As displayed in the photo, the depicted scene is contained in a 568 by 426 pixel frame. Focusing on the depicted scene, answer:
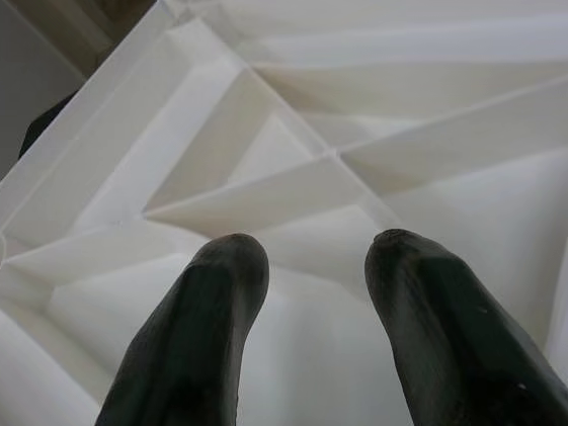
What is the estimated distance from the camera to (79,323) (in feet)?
0.546

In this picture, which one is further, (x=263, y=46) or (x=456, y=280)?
(x=263, y=46)

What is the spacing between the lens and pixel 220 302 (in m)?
0.068

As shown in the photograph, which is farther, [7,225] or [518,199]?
[7,225]

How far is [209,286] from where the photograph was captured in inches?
2.76

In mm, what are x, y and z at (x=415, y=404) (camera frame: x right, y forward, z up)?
(24, 75, -35)

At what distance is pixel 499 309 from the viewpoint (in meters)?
0.066

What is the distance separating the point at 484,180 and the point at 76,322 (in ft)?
0.535

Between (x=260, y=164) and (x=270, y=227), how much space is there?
0.039 metres

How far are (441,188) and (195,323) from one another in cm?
9.8

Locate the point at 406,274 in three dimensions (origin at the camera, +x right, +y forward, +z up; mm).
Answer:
(23, 78, -12)

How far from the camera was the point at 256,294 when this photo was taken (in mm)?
89

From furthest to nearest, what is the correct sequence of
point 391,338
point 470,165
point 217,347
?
point 470,165
point 391,338
point 217,347

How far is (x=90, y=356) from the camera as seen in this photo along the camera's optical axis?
15.2 centimetres

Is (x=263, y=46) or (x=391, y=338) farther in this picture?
(x=263, y=46)

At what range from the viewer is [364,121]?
160 millimetres

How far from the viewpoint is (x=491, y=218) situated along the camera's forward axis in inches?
4.77

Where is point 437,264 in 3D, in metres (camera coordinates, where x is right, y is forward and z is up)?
(0.028, 0.074, -0.009)

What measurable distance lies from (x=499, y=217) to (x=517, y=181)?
14 millimetres

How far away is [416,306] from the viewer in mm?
71

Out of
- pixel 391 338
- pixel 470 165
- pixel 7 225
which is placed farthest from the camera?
pixel 7 225

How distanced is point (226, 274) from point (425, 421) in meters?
0.043
